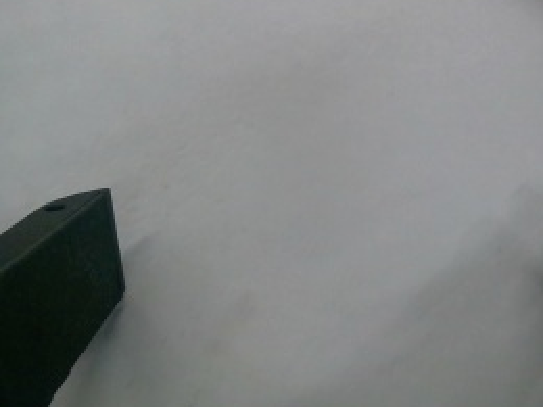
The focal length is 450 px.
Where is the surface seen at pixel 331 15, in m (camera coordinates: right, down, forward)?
(0.018, -0.056, 0.135)

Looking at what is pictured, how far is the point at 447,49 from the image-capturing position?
0.417 feet

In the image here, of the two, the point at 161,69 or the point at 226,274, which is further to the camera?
the point at 161,69

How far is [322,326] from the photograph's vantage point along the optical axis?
9.4cm

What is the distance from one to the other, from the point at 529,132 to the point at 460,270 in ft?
0.15

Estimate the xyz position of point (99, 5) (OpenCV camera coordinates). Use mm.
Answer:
(-51, -59, 140)

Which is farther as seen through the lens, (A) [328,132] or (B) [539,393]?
(A) [328,132]

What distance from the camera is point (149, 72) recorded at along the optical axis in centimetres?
12.8

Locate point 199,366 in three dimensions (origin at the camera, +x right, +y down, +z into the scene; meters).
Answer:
(-0.014, 0.033, 0.092)

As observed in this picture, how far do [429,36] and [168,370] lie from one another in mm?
113

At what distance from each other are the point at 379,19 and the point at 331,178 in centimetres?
5.6

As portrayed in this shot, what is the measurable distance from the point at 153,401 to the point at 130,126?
0.07m

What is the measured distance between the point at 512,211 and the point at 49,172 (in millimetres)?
113

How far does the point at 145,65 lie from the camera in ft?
0.42

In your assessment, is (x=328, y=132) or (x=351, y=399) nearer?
(x=351, y=399)

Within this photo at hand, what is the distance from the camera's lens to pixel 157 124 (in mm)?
120

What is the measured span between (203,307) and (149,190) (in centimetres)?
3.2

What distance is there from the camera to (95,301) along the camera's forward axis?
0.08 meters

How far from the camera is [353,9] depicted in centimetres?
13.5

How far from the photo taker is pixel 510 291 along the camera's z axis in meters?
0.10

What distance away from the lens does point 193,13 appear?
137mm
